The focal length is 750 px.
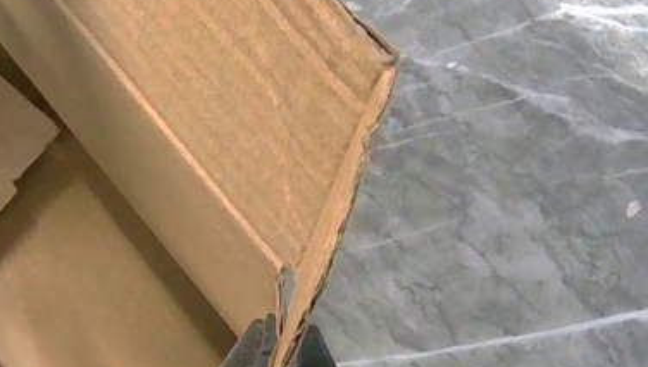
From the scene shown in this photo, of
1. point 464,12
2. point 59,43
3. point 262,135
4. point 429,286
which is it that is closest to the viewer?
point 262,135

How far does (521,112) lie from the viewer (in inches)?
10.25

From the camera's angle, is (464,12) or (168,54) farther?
(464,12)

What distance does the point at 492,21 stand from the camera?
0.271 m

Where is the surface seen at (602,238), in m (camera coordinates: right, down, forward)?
(0.090, 0.018, 0.243)

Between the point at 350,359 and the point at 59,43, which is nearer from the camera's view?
the point at 59,43

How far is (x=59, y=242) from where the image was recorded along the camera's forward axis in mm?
290

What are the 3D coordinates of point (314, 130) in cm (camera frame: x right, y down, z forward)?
(-0.1, -0.8, 11.2)

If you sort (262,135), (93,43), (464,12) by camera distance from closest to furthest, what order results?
1. (262,135)
2. (93,43)
3. (464,12)

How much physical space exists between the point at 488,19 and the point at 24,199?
0.189 metres

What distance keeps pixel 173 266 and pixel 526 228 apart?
0.127 meters

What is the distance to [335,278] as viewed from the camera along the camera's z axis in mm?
264

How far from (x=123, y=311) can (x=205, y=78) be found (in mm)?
171

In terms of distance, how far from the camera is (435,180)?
263 mm

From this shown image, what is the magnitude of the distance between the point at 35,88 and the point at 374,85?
0.215 metres

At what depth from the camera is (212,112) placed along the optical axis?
0.433 ft

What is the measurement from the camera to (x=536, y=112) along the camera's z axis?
0.259 meters

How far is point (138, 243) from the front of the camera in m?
0.281

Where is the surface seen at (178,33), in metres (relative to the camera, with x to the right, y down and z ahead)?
(-0.025, -0.025, 0.130)

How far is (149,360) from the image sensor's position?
0.271 meters

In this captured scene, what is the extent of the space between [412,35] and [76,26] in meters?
0.146

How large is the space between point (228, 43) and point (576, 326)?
167mm

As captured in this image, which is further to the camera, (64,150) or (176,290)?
(64,150)
